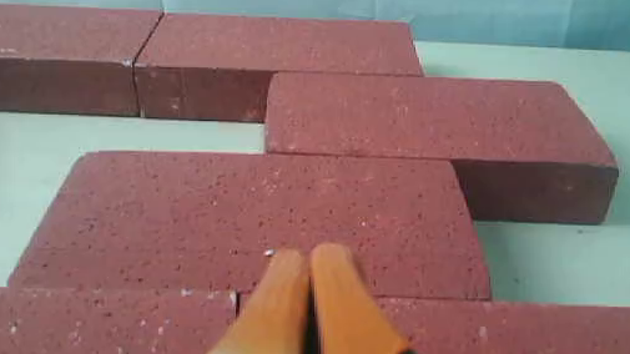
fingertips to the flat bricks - 23 centimetres.
